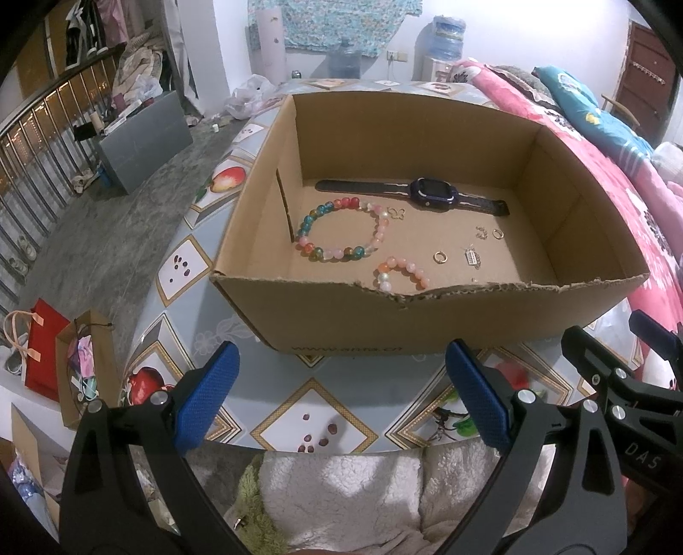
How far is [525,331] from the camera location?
15.7 centimetres

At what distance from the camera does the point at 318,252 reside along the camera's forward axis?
0.798 ft

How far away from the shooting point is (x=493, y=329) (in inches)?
5.77

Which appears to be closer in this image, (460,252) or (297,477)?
(297,477)

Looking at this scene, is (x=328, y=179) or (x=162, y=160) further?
(x=162, y=160)

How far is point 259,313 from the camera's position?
12.7cm

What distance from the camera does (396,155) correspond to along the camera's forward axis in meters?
0.28

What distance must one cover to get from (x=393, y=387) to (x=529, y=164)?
315mm

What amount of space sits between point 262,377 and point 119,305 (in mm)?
976

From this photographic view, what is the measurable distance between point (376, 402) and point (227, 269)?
140mm

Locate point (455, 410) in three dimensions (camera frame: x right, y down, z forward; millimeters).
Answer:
(86, 106, 168)

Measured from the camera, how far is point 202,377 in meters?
0.08

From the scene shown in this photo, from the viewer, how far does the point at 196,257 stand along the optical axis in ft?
0.81

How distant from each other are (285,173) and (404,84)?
0.58 meters

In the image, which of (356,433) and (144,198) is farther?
(144,198)

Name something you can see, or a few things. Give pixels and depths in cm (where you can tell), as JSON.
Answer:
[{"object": "open cardboard box", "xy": [427, 325], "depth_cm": 13.1}, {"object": "small pink bracelet", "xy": [401, 273]}, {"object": "dark watch", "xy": [436, 197], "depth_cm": 26.9}, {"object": "larger multicoloured bracelet", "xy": [342, 229]}, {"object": "gold ring", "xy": [440, 256]}, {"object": "silver charm", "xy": [471, 258], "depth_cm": 24.3}]

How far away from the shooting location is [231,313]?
214 mm

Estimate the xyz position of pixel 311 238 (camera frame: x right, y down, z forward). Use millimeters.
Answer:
(-32, -34, 258)
